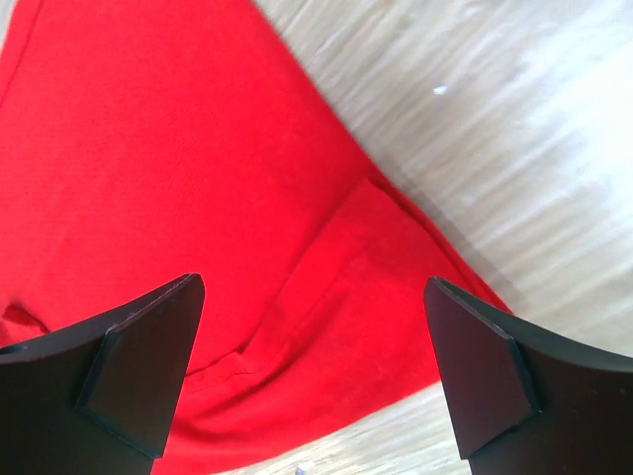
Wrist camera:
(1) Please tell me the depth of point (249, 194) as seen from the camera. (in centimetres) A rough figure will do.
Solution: 24 centimetres or so.
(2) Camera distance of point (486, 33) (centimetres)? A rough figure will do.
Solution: About 17 centimetres.
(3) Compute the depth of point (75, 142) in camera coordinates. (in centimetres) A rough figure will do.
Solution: Around 29 centimetres.
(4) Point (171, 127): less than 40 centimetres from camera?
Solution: yep
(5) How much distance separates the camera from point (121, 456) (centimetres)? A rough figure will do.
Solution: It's 9 centimetres away.
